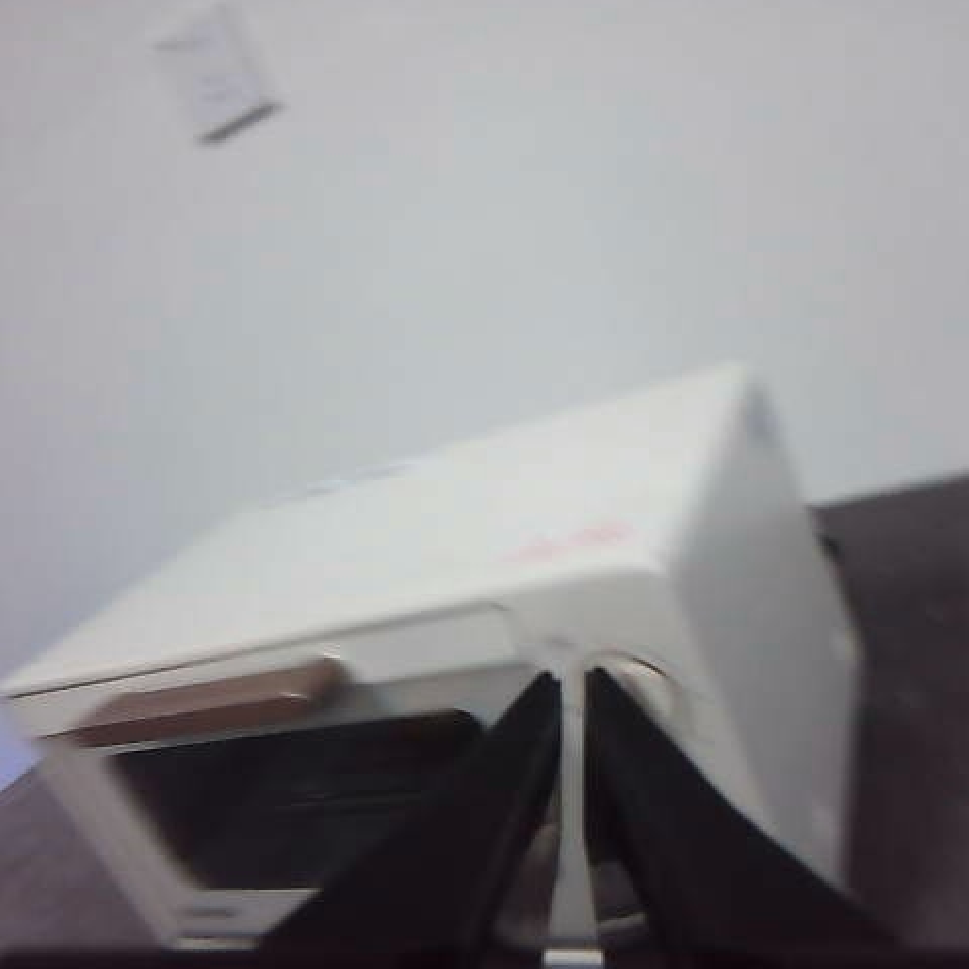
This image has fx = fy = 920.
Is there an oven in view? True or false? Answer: true
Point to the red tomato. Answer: I can't find the red tomato in this picture.
